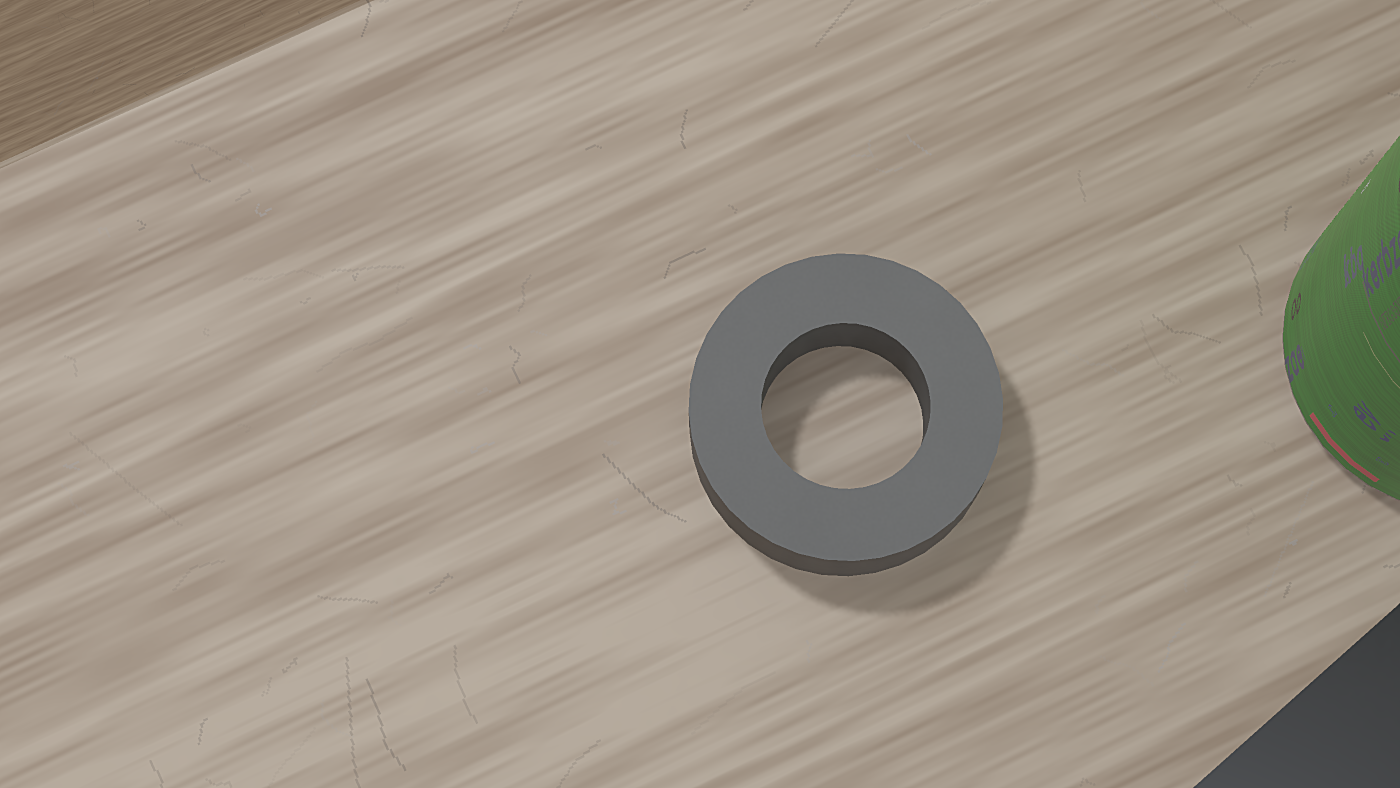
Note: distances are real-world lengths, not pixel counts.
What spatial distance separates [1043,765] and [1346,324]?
0.339ft

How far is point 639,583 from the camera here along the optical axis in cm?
53.4

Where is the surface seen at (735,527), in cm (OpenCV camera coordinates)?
(0.7, 2.6, 53.1)

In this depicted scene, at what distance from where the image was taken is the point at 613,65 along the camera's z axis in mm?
557

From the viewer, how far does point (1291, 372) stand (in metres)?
0.534

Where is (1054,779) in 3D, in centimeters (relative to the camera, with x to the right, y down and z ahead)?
(6.7, 7.3, 52.6)

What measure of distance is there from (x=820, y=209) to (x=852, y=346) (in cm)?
2.9

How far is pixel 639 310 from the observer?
546mm

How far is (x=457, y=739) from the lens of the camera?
20.79 inches

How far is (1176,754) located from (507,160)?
6.88 inches

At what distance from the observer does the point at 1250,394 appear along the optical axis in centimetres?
54.2

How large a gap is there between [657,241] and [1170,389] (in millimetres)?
105

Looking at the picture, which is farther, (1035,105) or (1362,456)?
(1035,105)

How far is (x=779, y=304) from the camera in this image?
526 mm

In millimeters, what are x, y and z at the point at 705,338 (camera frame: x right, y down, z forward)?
(1, -11, 525)

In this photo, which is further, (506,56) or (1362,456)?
(506,56)

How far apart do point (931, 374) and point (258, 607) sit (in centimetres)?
13.7

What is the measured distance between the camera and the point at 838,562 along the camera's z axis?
20.41 inches

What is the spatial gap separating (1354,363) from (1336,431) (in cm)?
3.2

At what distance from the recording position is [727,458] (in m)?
0.520
